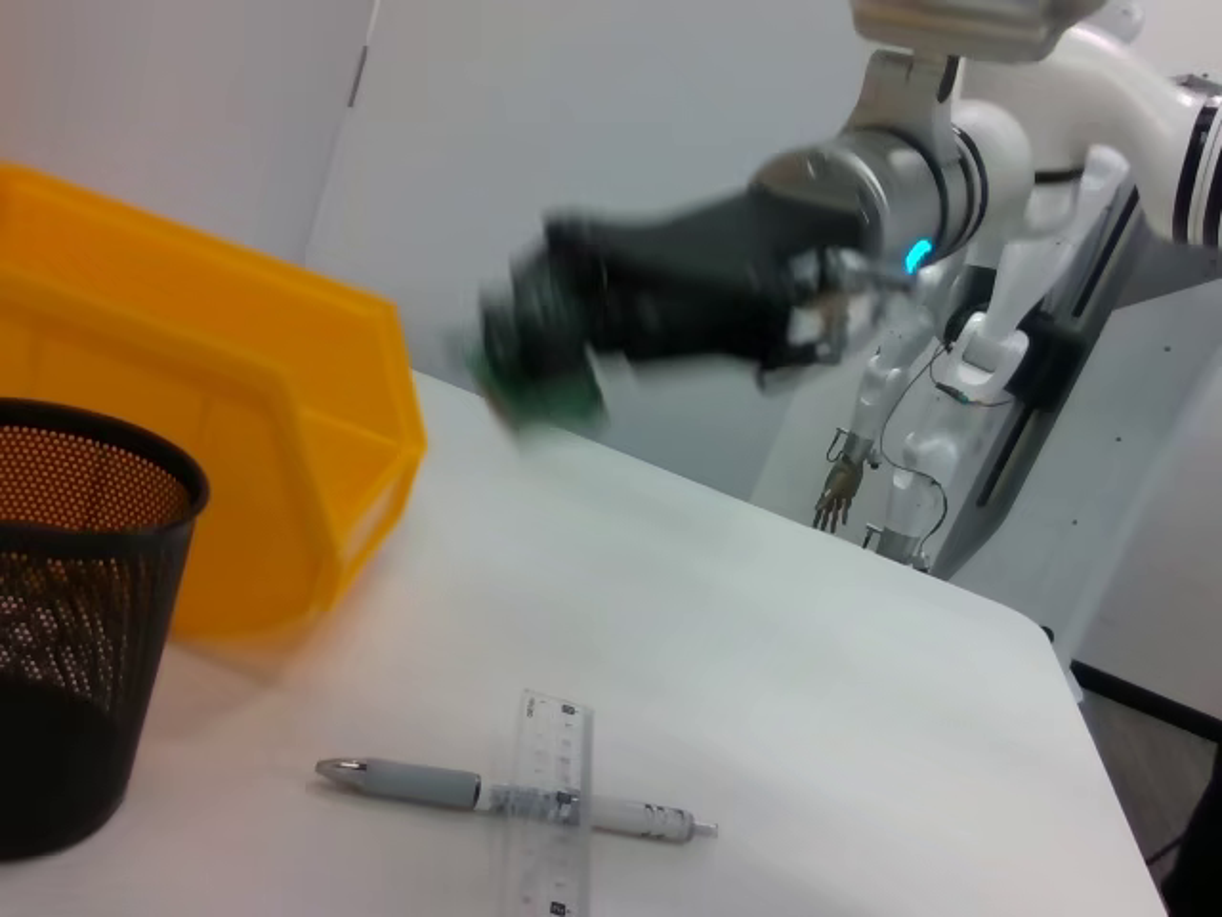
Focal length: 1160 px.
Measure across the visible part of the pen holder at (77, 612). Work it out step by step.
Real size ~ 12.0 cm
Opposite edges: (104, 415), (104, 824)
Apparent size = 824 - 415 = 409 px
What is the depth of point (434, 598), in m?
0.540
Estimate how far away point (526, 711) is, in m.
0.456
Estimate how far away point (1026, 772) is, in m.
0.583
